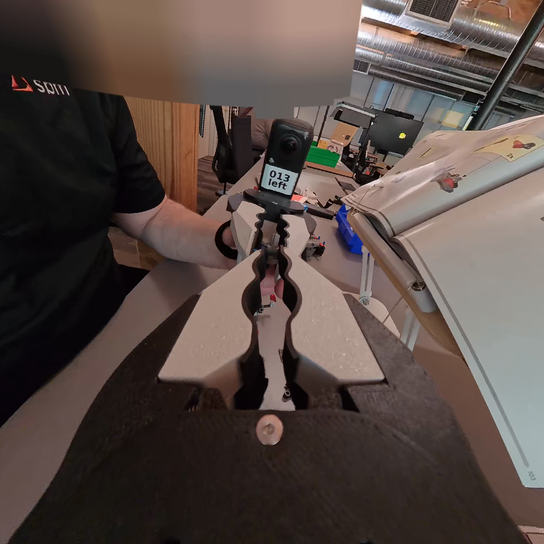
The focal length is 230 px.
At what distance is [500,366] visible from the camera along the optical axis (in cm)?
15.9

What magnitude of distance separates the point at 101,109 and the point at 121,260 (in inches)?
62.08

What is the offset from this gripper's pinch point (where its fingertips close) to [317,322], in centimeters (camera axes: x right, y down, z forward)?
(1.6, 3.3, -7.1)

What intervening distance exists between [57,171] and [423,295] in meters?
0.380

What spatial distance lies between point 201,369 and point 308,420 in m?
0.032

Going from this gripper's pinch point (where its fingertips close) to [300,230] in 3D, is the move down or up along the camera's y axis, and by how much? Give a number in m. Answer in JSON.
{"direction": "up", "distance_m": 0.023}

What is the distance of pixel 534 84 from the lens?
4650 mm

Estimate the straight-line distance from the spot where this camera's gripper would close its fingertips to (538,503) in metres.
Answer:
0.404

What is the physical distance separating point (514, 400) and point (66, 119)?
45.4cm

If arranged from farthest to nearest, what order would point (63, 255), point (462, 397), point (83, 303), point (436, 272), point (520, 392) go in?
point (462, 397) > point (83, 303) > point (63, 255) > point (436, 272) > point (520, 392)

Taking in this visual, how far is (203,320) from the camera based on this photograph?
0.081m

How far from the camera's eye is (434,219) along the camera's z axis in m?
0.243

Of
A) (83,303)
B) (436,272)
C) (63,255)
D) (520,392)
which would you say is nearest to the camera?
(520,392)

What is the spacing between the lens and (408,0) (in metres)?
3.215

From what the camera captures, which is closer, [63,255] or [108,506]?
[108,506]

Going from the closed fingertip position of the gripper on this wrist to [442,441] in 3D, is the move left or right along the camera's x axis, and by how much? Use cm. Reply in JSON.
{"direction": "right", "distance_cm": 3.8}

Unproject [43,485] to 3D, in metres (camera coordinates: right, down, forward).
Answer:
(-0.183, 0.171, 0.182)

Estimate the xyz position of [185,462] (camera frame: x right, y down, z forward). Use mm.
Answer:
(-17, 37, 45)

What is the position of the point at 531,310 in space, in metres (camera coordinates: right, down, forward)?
(0.181, 0.027, 0.159)

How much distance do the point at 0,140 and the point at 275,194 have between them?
250 mm

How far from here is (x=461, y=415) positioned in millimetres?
314

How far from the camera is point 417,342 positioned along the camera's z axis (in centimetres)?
41.5

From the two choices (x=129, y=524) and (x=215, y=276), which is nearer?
(x=129, y=524)

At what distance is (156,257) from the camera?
0.910 meters

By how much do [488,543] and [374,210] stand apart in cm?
31.1

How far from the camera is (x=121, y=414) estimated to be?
0.181 feet

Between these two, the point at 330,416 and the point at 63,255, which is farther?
the point at 63,255
